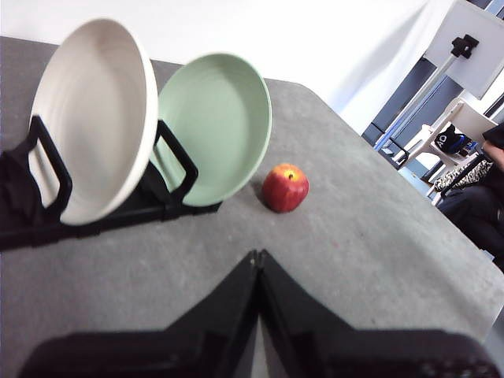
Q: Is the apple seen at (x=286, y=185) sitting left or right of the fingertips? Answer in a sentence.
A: Relative to the end effector, the apple seen at (x=286, y=185) falls on the right.
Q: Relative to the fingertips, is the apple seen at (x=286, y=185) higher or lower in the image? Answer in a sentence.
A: In the image, the apple seen at (x=286, y=185) appears higher than the fingertips.
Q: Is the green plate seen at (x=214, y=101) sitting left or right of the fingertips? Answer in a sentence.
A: Relative to the end effector, the green plate seen at (x=214, y=101) falls on the left.
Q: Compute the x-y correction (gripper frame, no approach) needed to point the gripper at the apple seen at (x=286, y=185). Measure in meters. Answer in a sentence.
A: The sideways and vertical offset from the gripper's axis to the apple seen at (x=286, y=185) is 0.043 m right and 0.117 m down.
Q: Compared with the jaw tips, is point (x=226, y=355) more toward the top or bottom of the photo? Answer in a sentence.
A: Point (x=226, y=355) is nearer the bottom of the photo than the jaw tips.
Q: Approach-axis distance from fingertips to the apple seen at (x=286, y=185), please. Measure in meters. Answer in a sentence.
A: Depth-wise, along the approach, the apple seen at (x=286, y=185) lies in front of the fingers by 0.417 m.
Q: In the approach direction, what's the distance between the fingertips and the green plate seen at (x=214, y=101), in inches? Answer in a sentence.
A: Counting only the direction the gripper points, the green plate seen at (x=214, y=101) is ahead of the jaw tips by 15.5 in.
